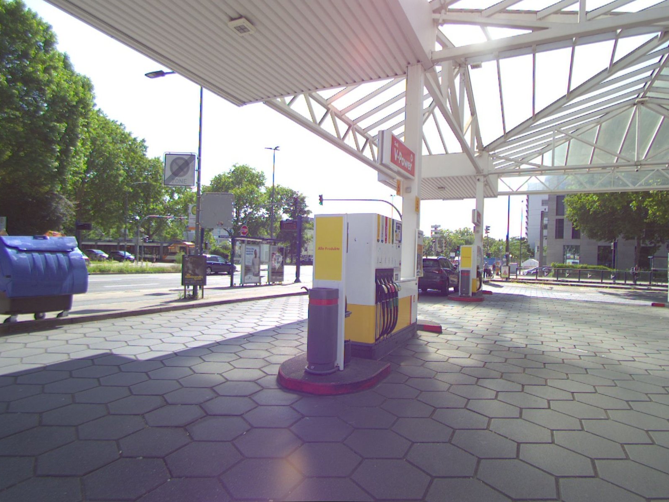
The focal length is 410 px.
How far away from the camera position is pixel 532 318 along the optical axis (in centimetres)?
1014

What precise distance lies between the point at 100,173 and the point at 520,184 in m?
48.2

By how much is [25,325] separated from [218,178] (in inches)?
2916

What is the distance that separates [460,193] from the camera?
23.7 m

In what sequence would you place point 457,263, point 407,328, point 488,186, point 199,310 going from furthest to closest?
1. point 488,186
2. point 457,263
3. point 199,310
4. point 407,328

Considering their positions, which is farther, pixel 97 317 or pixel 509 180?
pixel 509 180

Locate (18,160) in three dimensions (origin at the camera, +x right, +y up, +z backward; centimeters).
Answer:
(-2569, 703, -3314)

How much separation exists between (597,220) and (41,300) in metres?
64.9

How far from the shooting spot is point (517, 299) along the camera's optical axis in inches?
580

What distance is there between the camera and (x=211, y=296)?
1327 cm

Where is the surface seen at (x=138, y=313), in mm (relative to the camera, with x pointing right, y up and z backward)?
(-4193, -1282, -8723)

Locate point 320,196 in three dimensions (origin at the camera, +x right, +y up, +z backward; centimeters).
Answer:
(-114, 440, -3448)

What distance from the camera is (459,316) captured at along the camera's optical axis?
10175 mm

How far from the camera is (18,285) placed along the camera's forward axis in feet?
21.7

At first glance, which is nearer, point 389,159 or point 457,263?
point 389,159

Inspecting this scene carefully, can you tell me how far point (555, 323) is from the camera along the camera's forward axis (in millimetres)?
9488

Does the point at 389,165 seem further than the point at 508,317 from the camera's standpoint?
No

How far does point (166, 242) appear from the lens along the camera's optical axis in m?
66.5

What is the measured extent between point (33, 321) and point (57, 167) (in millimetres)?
35470

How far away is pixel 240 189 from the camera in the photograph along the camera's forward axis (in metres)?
74.5

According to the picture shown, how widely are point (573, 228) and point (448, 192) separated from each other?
59.3 metres

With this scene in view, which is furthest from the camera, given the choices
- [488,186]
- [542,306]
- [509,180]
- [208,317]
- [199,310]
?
[509,180]

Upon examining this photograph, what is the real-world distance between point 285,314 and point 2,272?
527 cm
